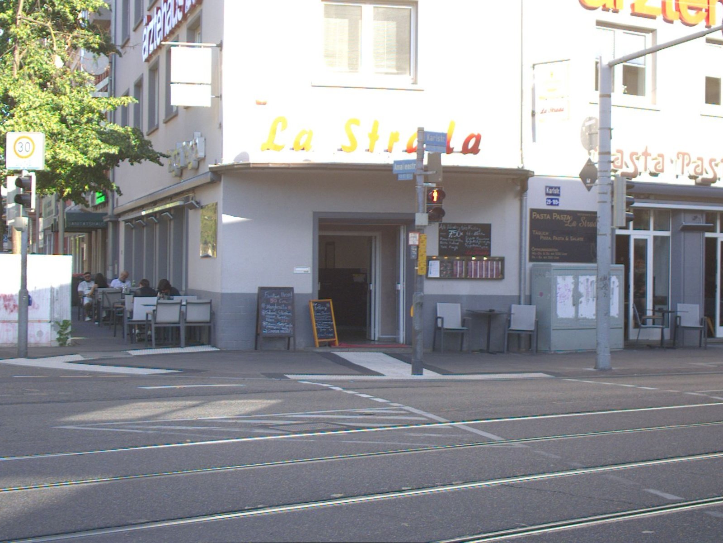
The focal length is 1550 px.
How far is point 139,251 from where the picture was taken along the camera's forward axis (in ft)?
141

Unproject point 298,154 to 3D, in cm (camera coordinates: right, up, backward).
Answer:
(-112, 205, -2748)

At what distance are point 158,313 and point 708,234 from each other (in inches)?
445

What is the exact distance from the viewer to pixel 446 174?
22.7 metres

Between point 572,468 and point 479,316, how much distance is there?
55.0 feet

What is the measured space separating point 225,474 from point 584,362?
16.4 m

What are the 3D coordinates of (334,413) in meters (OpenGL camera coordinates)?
(-0.28, -1.44, -15.84)

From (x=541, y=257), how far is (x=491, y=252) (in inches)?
42.9

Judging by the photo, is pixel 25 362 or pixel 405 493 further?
pixel 25 362

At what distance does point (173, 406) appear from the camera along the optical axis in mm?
16425

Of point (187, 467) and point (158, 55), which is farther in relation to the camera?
point (158, 55)

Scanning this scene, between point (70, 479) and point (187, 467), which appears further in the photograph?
point (187, 467)

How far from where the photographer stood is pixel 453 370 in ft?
80.3

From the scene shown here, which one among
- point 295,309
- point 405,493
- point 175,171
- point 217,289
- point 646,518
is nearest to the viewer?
point 646,518

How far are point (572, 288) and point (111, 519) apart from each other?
2044cm

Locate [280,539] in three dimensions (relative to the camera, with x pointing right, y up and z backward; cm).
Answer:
(-44, -145, -844)

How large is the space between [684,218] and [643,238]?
1263 millimetres

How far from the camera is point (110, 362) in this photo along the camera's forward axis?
24204 millimetres

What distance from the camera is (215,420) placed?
577 inches

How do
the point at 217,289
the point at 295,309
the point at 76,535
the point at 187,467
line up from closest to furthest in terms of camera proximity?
1. the point at 76,535
2. the point at 187,467
3. the point at 295,309
4. the point at 217,289

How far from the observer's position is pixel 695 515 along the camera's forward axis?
375 inches

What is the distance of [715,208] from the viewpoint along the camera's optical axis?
104 feet

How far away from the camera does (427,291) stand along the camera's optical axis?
28.1m
